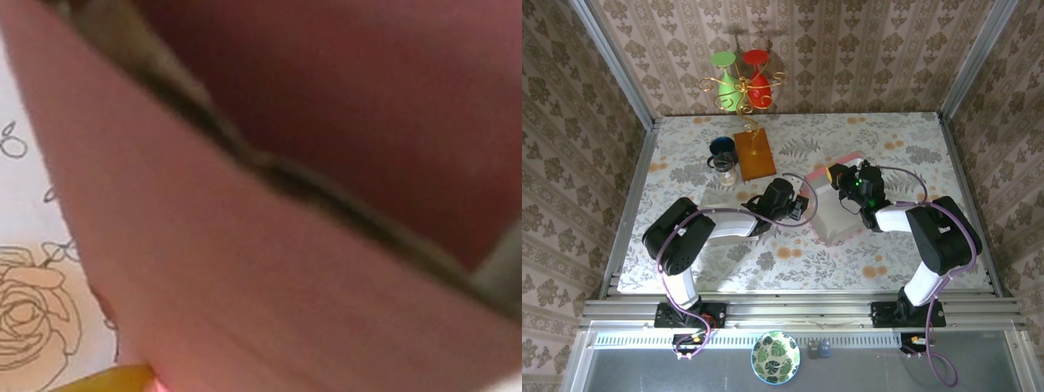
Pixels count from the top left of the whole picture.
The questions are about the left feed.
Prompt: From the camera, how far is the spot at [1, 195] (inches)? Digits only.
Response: 6.1

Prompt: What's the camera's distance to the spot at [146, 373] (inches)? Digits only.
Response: 3.5

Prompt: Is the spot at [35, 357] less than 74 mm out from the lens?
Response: No.

